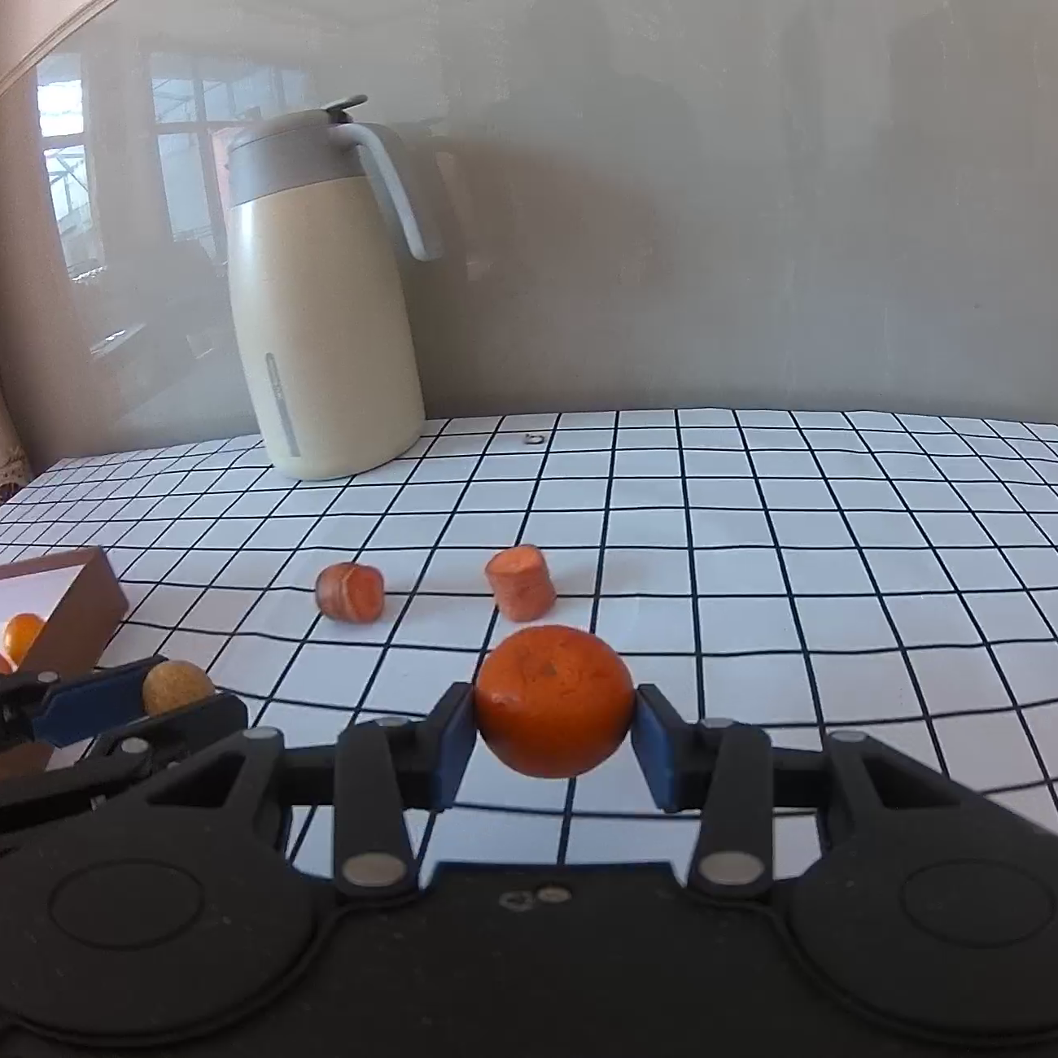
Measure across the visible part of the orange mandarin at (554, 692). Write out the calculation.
Physical size ≈ 3.7 cm
Opposite edges: (547, 778), (561, 625)
Apparent size = √((561 − 547)² + (778 − 625)²) = 154 px
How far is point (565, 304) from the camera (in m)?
0.467
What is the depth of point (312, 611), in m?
0.305
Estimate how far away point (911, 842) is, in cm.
5.6
